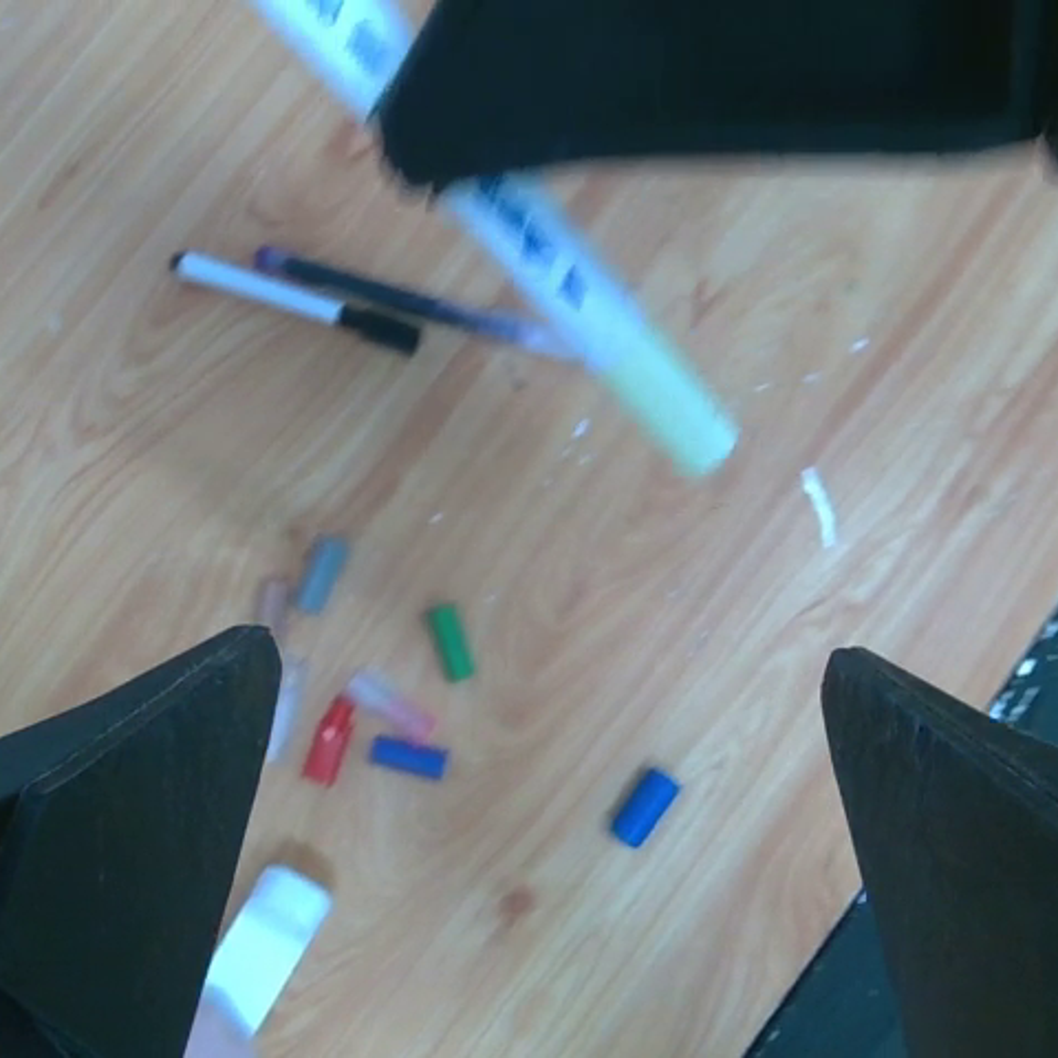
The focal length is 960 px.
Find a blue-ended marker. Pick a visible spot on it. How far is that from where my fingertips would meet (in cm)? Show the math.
Where the fingertips would meet: at (543, 657), depth ~ 14.9 cm
Blue-ended marker: at (651, 794), depth ~ 38.3 cm
Forward = object depth - fingertip depth = 38.3 - 14.9 = 23.4 cm
Right of the fingertips ~ 4.2 cm
Down from the fingertips ~ 8.4 cm
Total distance = sqrt(forward**2 + right**2 + down**2) = sqrt(23.4**2 + 4.2**2 + 8.4**2) = 25.2 cm
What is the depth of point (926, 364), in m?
0.41
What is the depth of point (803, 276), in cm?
40.7
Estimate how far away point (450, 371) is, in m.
0.40
